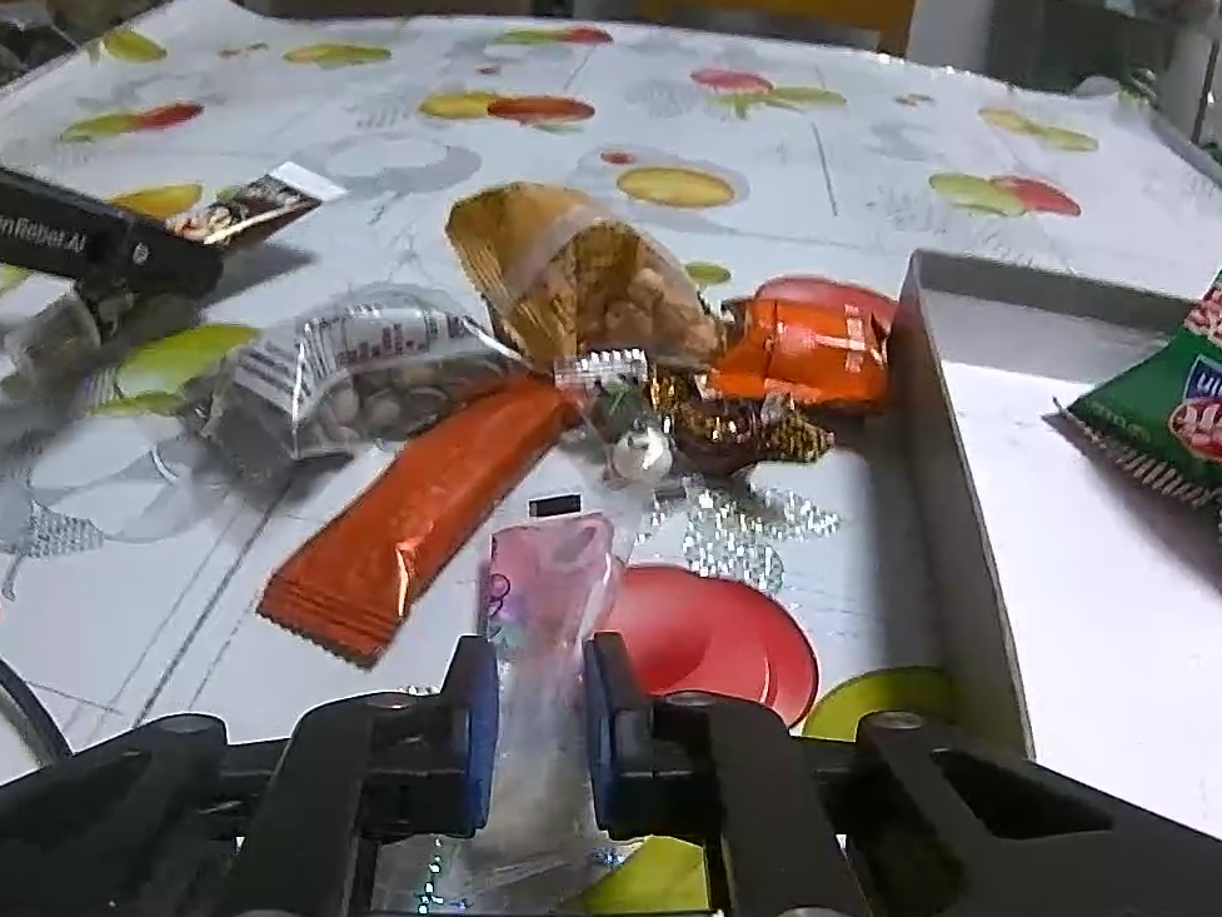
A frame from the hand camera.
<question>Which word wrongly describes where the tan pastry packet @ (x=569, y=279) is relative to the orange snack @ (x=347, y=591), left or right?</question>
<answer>Left.</answer>
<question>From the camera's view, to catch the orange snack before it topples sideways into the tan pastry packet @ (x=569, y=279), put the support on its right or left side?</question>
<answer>Right.</answer>
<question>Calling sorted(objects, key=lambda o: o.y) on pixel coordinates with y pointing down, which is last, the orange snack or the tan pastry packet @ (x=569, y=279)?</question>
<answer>The orange snack.</answer>
